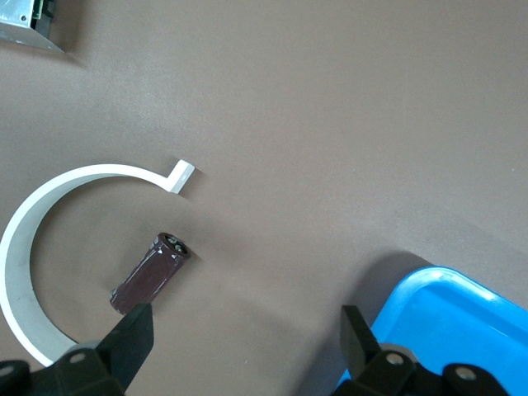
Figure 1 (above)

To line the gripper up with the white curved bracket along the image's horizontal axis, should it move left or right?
left
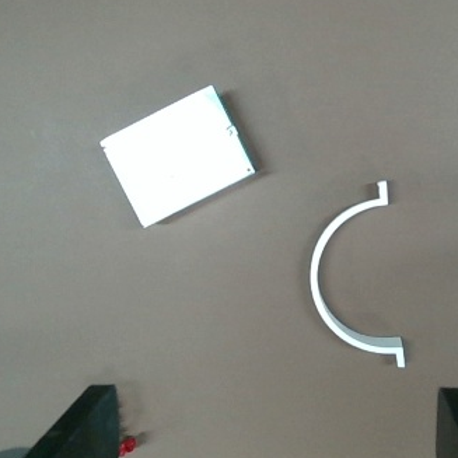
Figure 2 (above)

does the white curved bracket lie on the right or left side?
right
